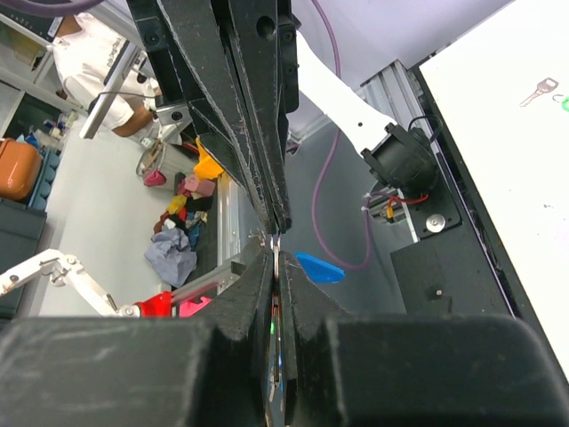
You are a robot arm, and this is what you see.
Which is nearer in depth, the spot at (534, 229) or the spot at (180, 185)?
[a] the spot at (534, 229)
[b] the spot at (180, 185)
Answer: a
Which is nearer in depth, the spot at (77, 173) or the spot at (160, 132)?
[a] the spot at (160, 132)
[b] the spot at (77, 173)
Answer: a
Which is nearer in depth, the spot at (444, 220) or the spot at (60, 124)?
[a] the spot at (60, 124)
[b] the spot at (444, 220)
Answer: b
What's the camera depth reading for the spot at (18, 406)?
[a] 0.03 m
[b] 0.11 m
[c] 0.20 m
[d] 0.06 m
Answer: a
